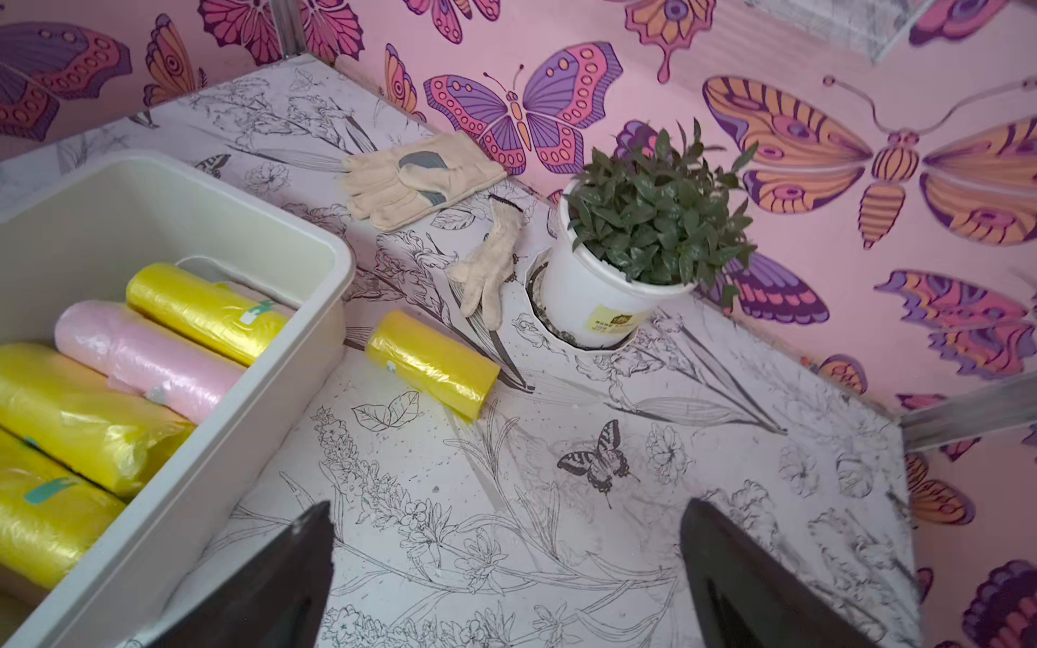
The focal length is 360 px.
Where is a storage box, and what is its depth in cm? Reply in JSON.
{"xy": [135, 210], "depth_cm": 29.9}
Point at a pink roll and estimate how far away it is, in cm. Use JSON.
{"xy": [153, 363], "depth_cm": 26.9}
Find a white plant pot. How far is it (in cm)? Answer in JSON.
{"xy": [596, 304], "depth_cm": 39.3}
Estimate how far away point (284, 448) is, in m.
0.336
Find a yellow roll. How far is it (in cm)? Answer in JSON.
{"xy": [437, 365], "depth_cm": 35.8}
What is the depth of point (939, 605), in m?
0.423
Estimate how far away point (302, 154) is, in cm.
53.1
